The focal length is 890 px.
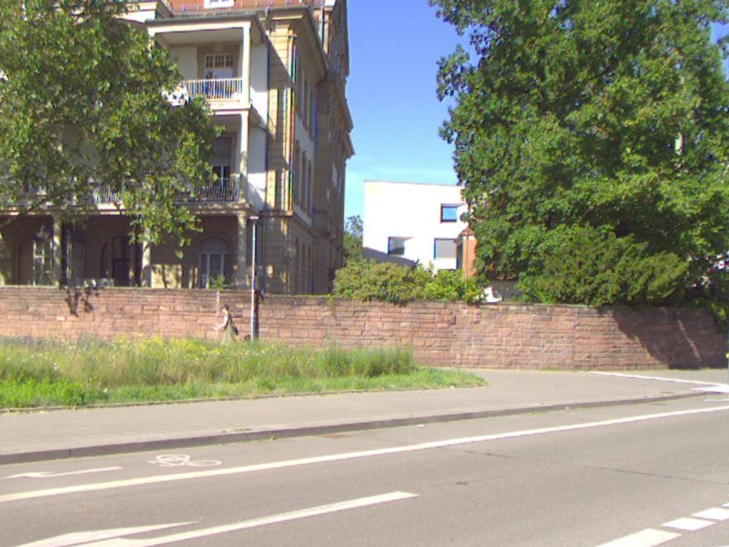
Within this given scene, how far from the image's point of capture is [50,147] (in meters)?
34.2

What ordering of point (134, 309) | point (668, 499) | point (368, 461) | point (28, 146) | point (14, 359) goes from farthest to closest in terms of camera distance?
1. point (134, 309)
2. point (28, 146)
3. point (14, 359)
4. point (368, 461)
5. point (668, 499)

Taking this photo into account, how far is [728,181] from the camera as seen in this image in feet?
111

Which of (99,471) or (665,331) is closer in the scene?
(99,471)

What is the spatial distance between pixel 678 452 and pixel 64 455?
25.8ft

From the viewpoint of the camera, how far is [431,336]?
103 ft

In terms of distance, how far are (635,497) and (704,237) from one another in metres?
27.5

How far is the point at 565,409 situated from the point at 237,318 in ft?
45.1

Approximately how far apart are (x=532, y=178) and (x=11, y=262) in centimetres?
2489

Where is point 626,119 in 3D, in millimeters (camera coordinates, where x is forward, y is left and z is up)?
(35353, -9030, 5255)

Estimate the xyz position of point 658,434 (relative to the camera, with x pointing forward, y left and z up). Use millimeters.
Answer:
(14784, -4341, -2388)

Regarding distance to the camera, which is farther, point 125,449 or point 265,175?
point 265,175

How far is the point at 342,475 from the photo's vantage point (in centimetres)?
938

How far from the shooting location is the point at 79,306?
29728mm

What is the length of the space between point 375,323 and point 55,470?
22.2 m

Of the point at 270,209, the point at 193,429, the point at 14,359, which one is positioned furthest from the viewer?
the point at 270,209

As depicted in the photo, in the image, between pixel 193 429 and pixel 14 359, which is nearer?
pixel 193 429

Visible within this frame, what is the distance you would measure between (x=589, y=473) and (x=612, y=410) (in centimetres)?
873

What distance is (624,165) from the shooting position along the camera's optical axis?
3634 centimetres

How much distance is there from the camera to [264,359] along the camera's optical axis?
19711 millimetres

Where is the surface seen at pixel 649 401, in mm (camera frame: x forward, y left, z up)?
(21992, -6255, -2833)

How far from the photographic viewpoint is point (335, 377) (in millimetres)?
19787

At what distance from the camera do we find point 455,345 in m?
31.8
